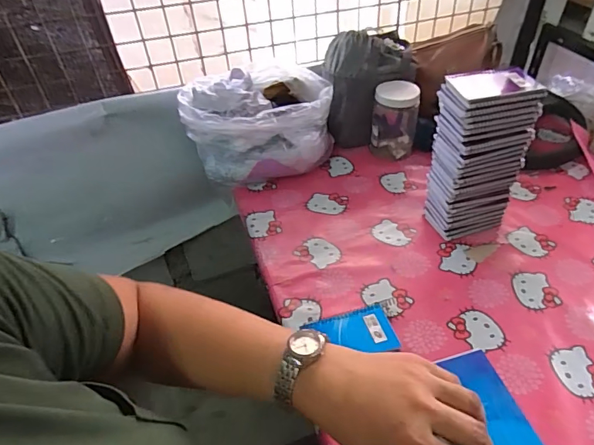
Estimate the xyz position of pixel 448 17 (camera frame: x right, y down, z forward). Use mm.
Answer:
(397, -531, 1149)

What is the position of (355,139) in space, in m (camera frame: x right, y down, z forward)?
(0.144, -0.197, 1.066)

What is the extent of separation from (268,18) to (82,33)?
15.22 inches

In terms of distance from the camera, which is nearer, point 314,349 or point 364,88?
point 314,349

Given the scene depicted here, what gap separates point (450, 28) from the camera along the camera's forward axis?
1.16m

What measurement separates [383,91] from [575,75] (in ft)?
2.89

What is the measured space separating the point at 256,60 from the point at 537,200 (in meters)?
0.69

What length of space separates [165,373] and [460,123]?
55.4 centimetres

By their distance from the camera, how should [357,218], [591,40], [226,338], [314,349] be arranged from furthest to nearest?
[591,40] > [357,218] > [226,338] > [314,349]

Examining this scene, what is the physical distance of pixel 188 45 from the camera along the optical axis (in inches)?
38.86

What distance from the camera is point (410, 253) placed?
81.3cm

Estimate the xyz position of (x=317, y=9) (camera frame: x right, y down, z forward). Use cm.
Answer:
(5.2, -48.8, 104.1)

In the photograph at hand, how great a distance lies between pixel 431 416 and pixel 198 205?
949mm

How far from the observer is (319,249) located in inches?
32.54

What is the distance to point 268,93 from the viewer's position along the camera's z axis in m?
1.00

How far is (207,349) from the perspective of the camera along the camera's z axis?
376 mm

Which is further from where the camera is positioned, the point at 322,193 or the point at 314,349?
the point at 322,193

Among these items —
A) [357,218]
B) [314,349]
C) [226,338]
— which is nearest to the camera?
[314,349]

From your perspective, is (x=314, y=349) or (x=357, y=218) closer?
(x=314, y=349)

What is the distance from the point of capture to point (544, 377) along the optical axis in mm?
602

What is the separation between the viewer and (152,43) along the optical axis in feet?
3.13

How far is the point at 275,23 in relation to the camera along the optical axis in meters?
1.03

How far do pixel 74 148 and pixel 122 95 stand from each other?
0.522 ft
